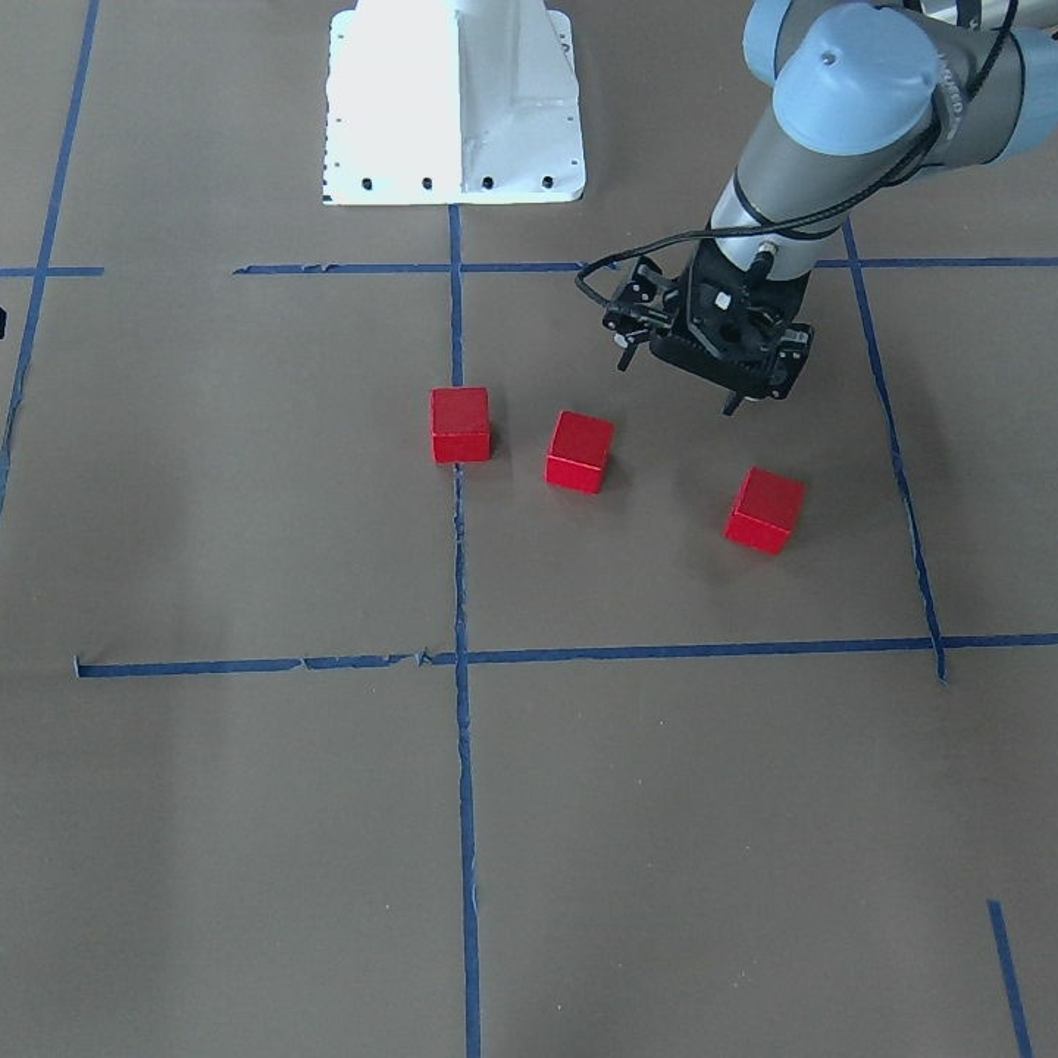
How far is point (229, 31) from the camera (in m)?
1.118
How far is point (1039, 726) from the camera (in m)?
0.836
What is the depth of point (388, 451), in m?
0.913
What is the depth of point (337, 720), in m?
0.811
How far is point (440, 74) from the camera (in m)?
0.957
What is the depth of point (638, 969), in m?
0.745
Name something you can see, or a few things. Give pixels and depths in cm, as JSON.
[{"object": "centre vertical blue tape", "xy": [469, 848], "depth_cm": 77.6}, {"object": "wrinkled vertical blue tape", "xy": [864, 316], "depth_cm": 99.5}, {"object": "torn horizontal blue tape", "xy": [190, 667], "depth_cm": 82.0}]
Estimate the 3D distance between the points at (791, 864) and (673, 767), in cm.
11.4
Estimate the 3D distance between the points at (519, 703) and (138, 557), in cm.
34.4
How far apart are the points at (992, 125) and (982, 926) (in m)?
0.562
